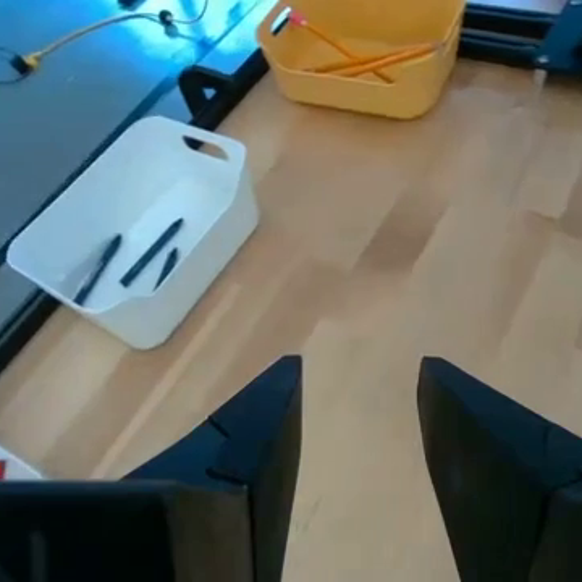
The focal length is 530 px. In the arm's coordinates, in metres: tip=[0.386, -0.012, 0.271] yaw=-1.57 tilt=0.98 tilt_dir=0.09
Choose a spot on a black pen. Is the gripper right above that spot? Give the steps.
Black pen: at (149, 256)
Going straight down, the gripper lands at: (390, 580)
Error right in the image: about -0.211 m
Error up in the image: about 0.283 m
Image right, in the arm's axes = (cos(yaw), sin(yaw)) = (cos(-1.57), sin(-1.57)) = (0.001, -1.000)
Image up, in the arm's axes = (-sin(yaw), cos(yaw)) = (1.000, 0.001)
Move = error right * image right + error up * image up = -0.211 * (0.001, -1.000) + 0.283 * (1.000, 0.001) = (0.283, 0.211) m
Goal = tip + move = (0.386, -0.012) + (0.283, 0.211) = (0.669, 0.199) m
Distance to move = sqrt(0.283^2 + 0.211^2) = 0.353 m
Lined up (within 0.02 m)? 0.353 >= 0.02, so no
